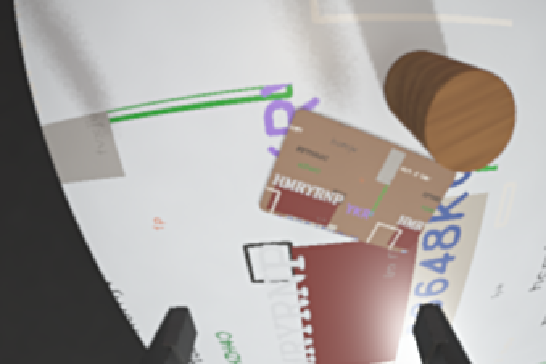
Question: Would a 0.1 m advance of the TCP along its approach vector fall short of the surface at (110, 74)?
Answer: nope

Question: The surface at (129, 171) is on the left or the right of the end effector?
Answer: left

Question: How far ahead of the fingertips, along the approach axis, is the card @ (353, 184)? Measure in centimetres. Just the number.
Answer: 4.8

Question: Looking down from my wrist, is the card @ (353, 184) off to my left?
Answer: nope

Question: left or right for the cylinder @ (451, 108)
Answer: right

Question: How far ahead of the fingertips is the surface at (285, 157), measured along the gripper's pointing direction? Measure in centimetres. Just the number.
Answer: 4.7

